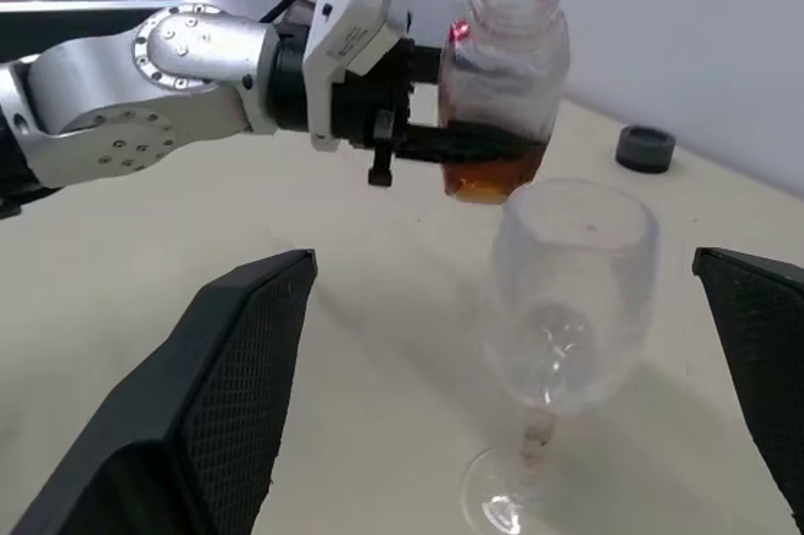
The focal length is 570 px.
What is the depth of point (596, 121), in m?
0.763
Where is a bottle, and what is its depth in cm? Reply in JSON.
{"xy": [498, 84], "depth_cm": 25.8}
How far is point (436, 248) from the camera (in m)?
0.472
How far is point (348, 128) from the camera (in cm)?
28.0
